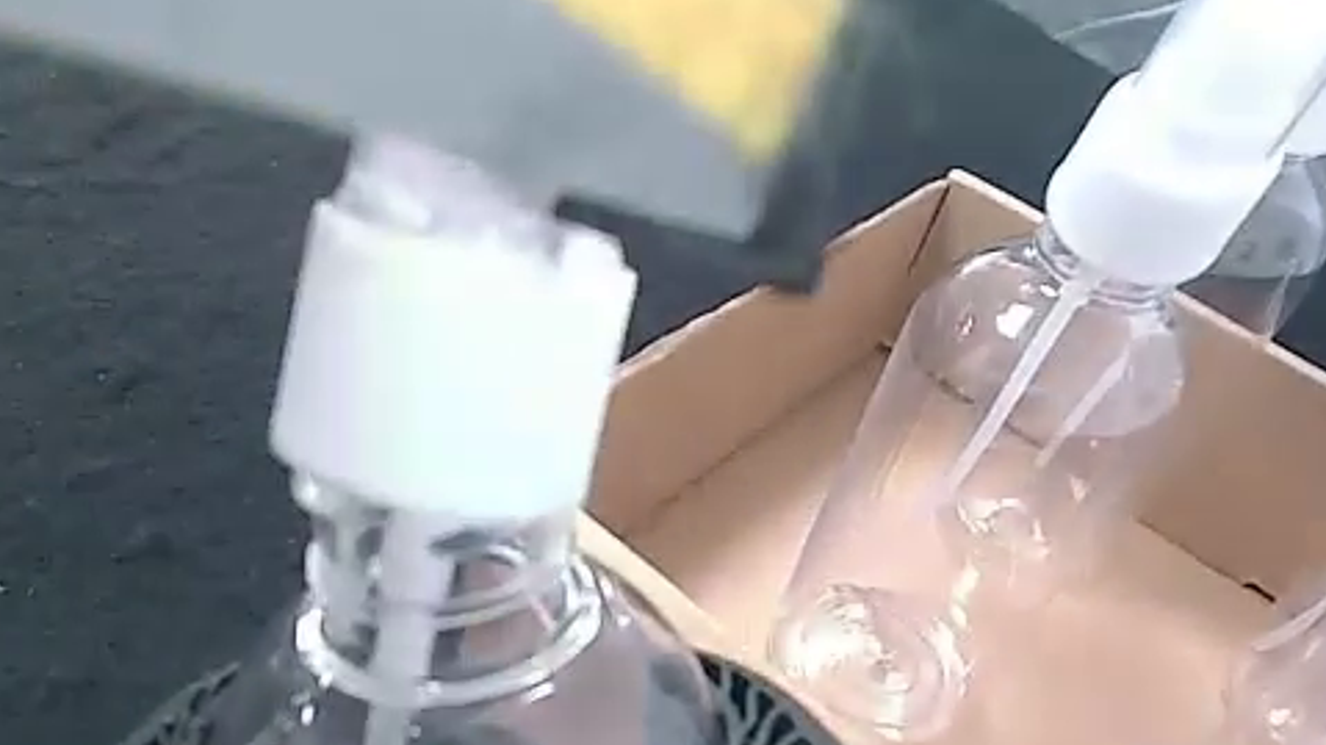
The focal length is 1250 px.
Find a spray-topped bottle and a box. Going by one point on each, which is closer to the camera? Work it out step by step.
Spray-topped bottle: pixel (1031, 380), depth ≈ 17.4 cm
Box: pixel (734, 414), depth ≈ 26.9 cm
Comparison: 17.4 < 26.9
Closer to the camera: spray-topped bottle
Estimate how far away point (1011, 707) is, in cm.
24.1
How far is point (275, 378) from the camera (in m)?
0.272
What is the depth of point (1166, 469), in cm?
27.0
